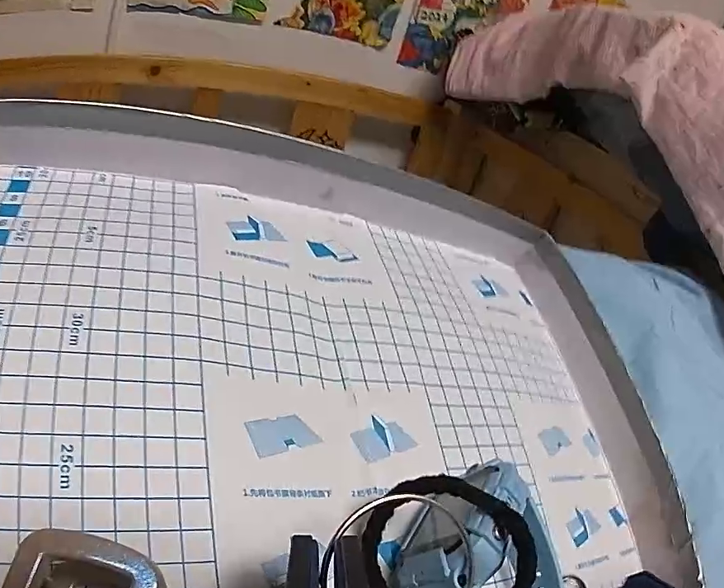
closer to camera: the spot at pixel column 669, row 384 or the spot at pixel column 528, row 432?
That would be the spot at pixel column 528, row 432.
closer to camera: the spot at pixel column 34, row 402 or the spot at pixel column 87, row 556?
That would be the spot at pixel column 87, row 556.
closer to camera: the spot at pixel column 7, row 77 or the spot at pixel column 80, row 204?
That would be the spot at pixel column 80, row 204.
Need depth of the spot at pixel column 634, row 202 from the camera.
It's roughly 667 mm from the lens.
